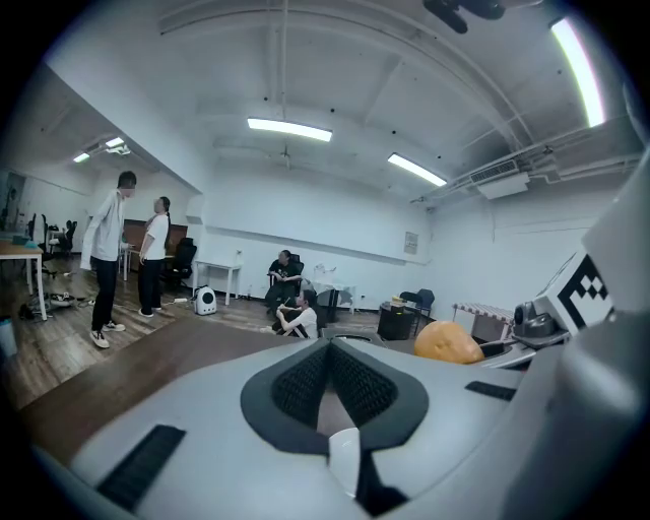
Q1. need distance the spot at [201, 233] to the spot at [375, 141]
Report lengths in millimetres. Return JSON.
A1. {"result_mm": 4110}

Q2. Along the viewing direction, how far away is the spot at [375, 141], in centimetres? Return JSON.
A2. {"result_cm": 242.4}

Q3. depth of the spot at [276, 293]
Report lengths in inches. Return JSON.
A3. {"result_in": 102.1}

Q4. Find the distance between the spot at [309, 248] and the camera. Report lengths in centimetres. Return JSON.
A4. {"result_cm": 347.2}

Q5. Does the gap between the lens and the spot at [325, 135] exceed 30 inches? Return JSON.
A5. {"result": true}

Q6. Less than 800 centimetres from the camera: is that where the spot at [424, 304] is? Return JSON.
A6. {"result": true}

